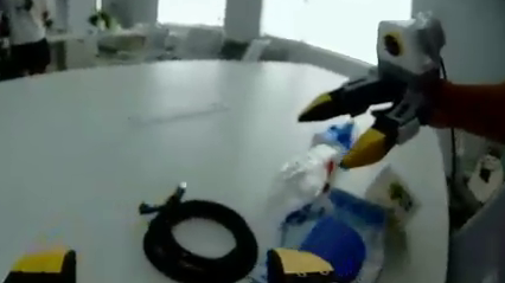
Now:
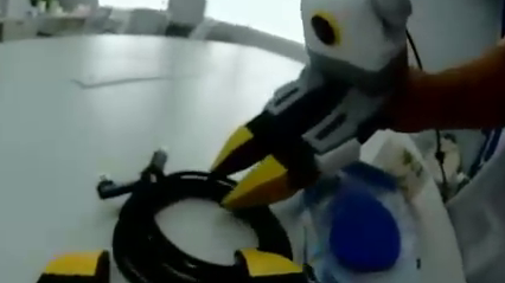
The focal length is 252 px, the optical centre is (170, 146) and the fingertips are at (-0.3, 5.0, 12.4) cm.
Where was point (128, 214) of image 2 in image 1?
[153, 226]
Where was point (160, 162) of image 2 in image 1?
[179, 193]
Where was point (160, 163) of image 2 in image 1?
[179, 194]
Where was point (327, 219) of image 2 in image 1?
[308, 240]
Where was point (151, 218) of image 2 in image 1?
[169, 230]
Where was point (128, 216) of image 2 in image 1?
[153, 227]
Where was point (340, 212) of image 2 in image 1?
[320, 236]
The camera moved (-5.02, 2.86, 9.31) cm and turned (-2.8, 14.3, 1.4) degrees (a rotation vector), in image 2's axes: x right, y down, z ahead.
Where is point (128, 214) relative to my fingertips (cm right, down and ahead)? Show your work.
Match in image 1: (153, 226)
Lens distortion: small
Corrected for the turn = (153, 226) rotated by (2.8, -14.3, -1.4) degrees = (90, 217)
Disparity in x = 90 - 128 = -38 px
Pixels from centre = 90 - 170 = -80 px
Depth = (focal length × move right - pixels from centre × move ahead) / disparity = (252 × (-5.02) - (-80) × 9.31) / (-38) = (-1265.04 - (-744.8)) / (-38) = -520.24 / (-38) = 13.7 cm
Right of the camera ≈ -2.4 cm
Down from the camera ≈ 3.9 cm
Offset = (right, down, depth) - fingertips = (-2.4, 3.9, 13.7) - (-0.3, 5.0, 12.4) = (-2.1, -1.1, 1.3) cm
Between the fingers? maybe
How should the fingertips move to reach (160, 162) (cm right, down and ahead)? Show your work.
Match in image 1: (179, 193)
Lens distortion: small
Corrected for the turn = (179, 193) rotated by (2.8, -14.3, -1.4) degrees = (116, 182)
Disparity in x = 116 - 160 = -44 px
Pixels from centre = 116 - 170 = -54 px
Depth = (focal length × move right - pixels from centre × move ahead) / disparity = (252 × (-5.02) - (-54) × 9.31) / (-44) = (-1265.04 - (-502.74)) / (-44) = -762.3 / (-44) = 17.3 cm
Right of the camera = (x - centre x) × depth / focal length = (160 - 170) × 17.3 / 252 = -0.7 cm
Down from the camera = (y - centre y) × depth / focal length = (162 - 146) × 17.3 / 252 = 1.1 cm
Offset = (right, down, depth) - fingertips = (-0.7, 1.1, 17.3) - (-0.3, 5.0, 12.4) = (-0.4, -3.9, 4.9) cm
Between the fingers? no
